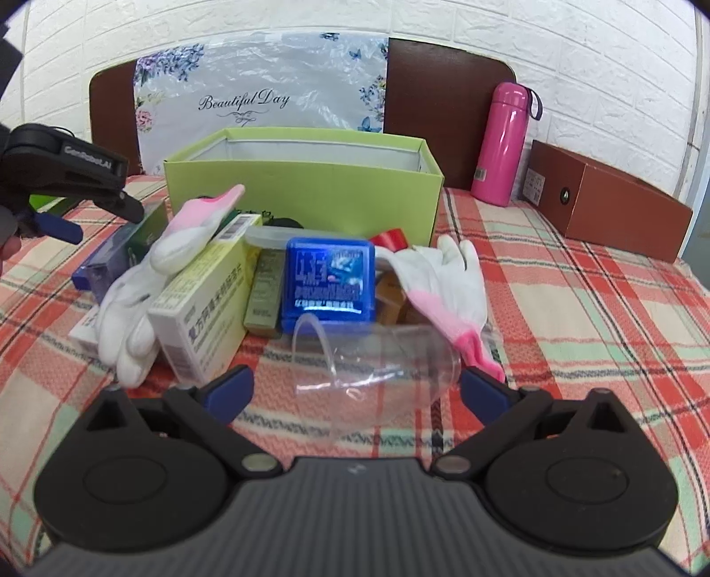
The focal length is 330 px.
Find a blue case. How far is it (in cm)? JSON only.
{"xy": [329, 283], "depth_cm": 19.0}
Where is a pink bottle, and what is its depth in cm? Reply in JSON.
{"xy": [511, 109], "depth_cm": 39.7}
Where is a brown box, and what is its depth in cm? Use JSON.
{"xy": [595, 203], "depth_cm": 35.3}
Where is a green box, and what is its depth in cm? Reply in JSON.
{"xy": [353, 183], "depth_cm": 28.6}
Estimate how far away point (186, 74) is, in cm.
44.4
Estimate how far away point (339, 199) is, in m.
0.296
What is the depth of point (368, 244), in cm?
20.0
